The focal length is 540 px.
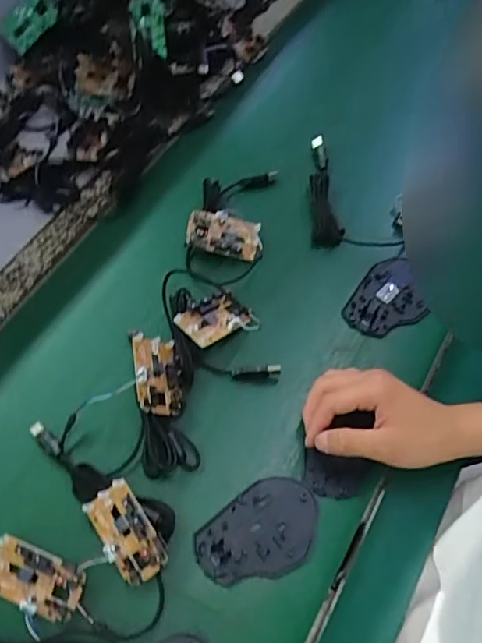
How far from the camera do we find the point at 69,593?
406mm

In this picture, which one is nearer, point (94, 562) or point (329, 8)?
point (94, 562)

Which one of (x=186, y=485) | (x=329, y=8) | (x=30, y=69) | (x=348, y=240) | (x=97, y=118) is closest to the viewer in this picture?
(x=186, y=485)

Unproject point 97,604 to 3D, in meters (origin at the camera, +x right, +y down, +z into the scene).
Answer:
(-0.114, 0.226, 0.406)

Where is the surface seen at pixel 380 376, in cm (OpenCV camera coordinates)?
(11.6, 4.6, 45.5)

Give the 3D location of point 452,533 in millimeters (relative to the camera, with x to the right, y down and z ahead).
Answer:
(177, 178, 449)

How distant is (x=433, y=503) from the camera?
46.3cm

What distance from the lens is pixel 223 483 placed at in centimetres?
46.7

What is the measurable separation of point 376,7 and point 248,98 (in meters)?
0.34

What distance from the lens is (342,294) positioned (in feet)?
1.95

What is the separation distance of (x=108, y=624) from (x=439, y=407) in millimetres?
321

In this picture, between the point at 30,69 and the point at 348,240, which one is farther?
the point at 30,69

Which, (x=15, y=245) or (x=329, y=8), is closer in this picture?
(x=15, y=245)

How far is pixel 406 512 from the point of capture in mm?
459

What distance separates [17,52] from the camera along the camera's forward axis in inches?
32.41

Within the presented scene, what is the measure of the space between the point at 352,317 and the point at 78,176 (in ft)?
1.24

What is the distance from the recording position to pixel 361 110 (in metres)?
0.94

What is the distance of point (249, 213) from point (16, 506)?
0.40 m

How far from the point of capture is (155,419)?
48.4cm

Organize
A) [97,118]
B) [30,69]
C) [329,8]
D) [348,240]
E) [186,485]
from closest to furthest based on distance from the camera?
1. [186,485]
2. [348,240]
3. [97,118]
4. [30,69]
5. [329,8]

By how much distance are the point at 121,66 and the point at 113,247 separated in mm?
254

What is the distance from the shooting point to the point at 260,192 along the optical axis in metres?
0.67

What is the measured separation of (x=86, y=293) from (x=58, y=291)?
3.2cm
